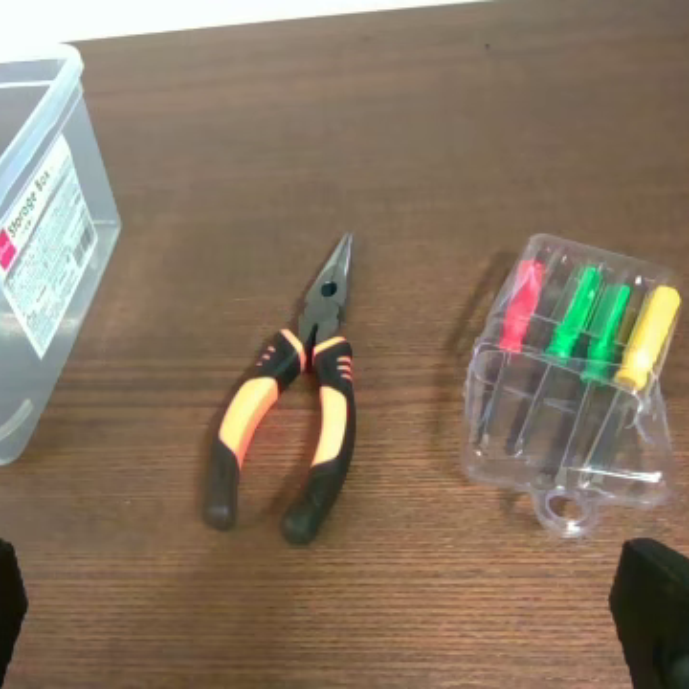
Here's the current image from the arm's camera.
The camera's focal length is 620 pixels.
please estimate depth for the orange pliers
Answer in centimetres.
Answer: It's about 27 cm away.
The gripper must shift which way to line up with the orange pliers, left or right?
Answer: Left, as far as I can tell.
